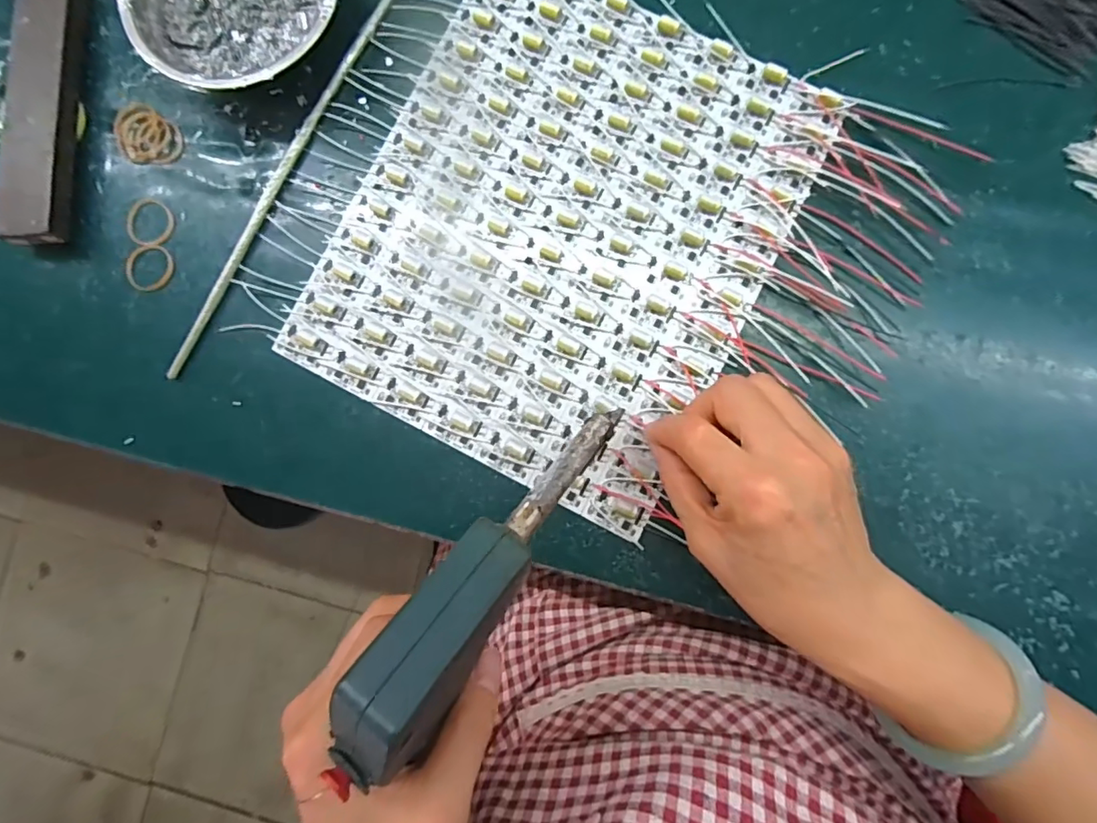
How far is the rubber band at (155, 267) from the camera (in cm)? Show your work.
Edge pixels: (124, 268), (175, 268)
True span: about 3.2 cm
Apparent span = 175 - 124 = 51 px
Focal length: about 540 px
Distance from the camera = focal length * true span / apparent span = 540 * 3.2 / 51 = 33.9 cm
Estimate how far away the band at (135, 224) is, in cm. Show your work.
Edge pixels: (126, 221), (175, 221)
True span: about 3.1 cm
Apparent span = 175 - 126 = 49 px
Distance from the camera = focal length * true span / apparent span = 540 * 3.1 / 49 = 34.2 cm
